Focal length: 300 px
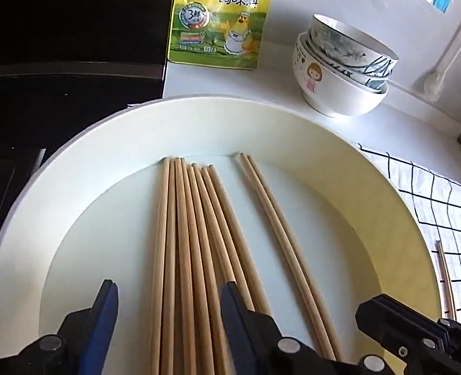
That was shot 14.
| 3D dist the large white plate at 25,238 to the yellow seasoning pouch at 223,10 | 34.2cm |
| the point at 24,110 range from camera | 25.7cm |
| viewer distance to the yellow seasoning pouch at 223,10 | 33.2cm |
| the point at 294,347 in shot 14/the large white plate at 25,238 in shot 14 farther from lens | the large white plate at 25,238 in shot 14 |
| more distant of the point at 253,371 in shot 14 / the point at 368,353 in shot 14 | the point at 368,353 in shot 14 |
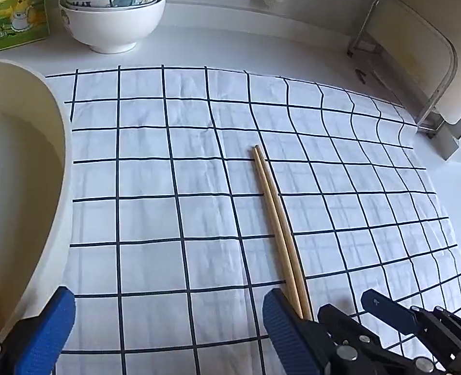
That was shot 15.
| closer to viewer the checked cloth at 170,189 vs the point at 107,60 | the checked cloth at 170,189 |
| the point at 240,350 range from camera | 17.8cm |
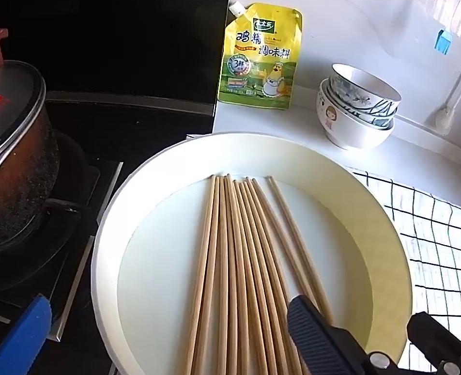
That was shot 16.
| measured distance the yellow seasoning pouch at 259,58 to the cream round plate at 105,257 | 38.0cm |
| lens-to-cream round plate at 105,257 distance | 21.0cm |
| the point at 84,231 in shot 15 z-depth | 19.5cm |
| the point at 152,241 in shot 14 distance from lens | 19.0cm |
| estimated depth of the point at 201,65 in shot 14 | 37.4cm |
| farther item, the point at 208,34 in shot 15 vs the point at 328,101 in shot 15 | the point at 208,34 in shot 15 |
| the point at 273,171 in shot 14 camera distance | 25.4cm |
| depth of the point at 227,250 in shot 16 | 27.4cm |
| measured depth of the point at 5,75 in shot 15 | 17.8cm |
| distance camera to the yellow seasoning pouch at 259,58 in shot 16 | 44.4cm |
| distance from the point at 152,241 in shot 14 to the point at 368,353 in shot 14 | 18.7cm |
